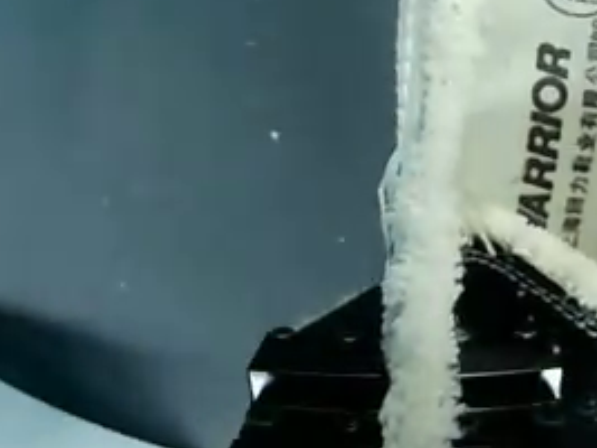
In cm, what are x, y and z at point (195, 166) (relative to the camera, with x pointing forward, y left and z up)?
(22.3, 5.0, 2.5)

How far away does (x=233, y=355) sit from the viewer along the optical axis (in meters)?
0.242

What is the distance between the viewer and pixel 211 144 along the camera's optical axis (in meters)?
0.217

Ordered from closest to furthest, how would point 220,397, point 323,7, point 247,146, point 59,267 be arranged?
point 323,7 → point 247,146 → point 220,397 → point 59,267

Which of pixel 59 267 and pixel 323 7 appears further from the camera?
pixel 59 267

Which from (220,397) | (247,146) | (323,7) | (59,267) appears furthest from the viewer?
(59,267)

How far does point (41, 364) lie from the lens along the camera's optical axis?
31.3cm

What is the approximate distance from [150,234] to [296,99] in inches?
4.20

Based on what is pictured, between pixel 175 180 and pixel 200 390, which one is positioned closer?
pixel 175 180

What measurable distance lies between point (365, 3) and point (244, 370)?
0.188 metres

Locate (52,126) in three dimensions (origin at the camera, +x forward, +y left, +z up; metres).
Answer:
(0.255, 0.151, 0.049)

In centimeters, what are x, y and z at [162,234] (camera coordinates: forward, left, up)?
(23.9, 7.1, -0.7)

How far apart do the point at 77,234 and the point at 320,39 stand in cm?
18.3

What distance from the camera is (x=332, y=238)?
20.7cm

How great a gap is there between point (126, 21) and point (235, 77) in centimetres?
7.6

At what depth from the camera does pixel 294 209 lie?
21.0 centimetres

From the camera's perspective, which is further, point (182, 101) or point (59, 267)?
point (59, 267)

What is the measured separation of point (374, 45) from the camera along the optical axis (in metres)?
0.182

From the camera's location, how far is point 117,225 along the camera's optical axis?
249 millimetres

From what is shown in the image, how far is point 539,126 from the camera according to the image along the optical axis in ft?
0.376

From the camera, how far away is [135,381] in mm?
275

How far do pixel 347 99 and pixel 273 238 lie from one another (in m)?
0.071

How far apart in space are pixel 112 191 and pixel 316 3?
146 millimetres
